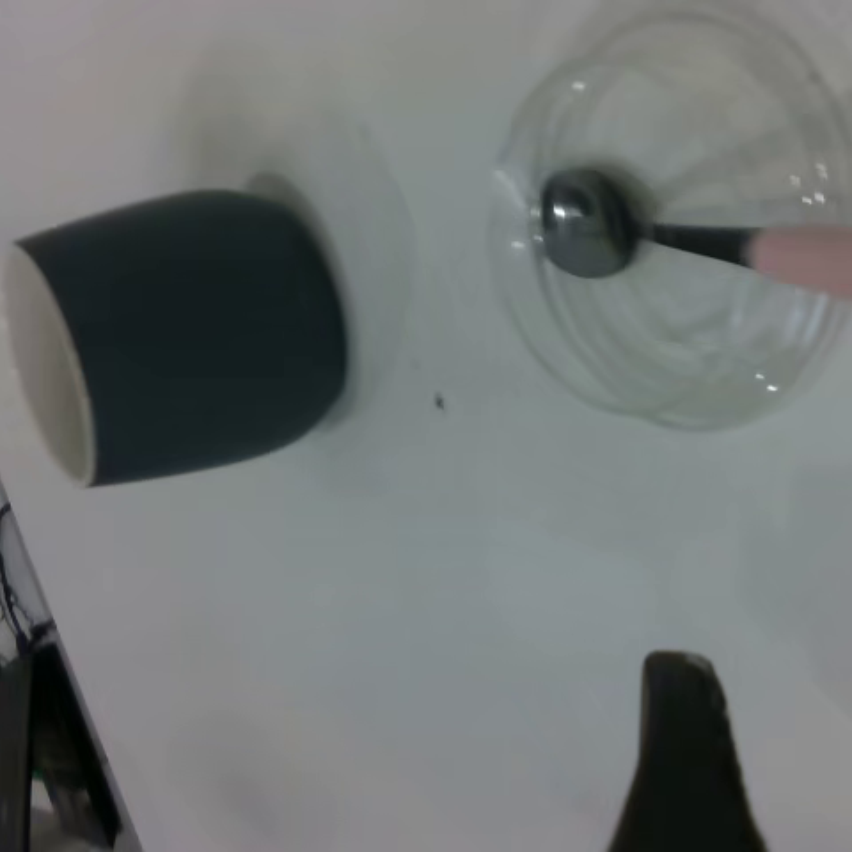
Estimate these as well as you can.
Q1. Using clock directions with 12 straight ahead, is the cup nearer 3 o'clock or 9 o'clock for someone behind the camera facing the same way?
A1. 9 o'clock

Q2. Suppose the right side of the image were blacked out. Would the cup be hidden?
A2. no

